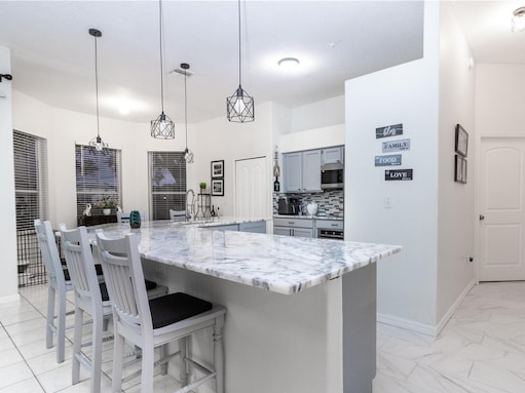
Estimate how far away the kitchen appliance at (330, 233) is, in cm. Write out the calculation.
Endpoints: (317, 232), (343, 234)
True size ≈ 39.5 cm
Apparent size = √((343 − 317)² + (234 − 232)²) = 26 px
Focal length ≈ 320 px
Distance = focal length × true size ÷ apparent size = 320 × 39.5 ÷ 26 = 486.2 cm
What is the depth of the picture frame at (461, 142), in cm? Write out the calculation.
Endpoints: (461, 125), (460, 155)
True size ≈ 31.6 cm
Apparent size = √((461 − 460)² + (155 − 125)²) = 30 px
Distance = focal length × true size ÷ apparent size = 320 × 31.6 ÷ 30 = 337.1 cm
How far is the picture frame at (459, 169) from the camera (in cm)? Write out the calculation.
Endpoints: (460, 156), (460, 183)
True size ≈ 27.1 cm
Apparent size = 183 − 156 = 27 px
Distance = focal length × true size ÷ apparent size = 320 × 27.1 ÷ 27 = 321.2 cm
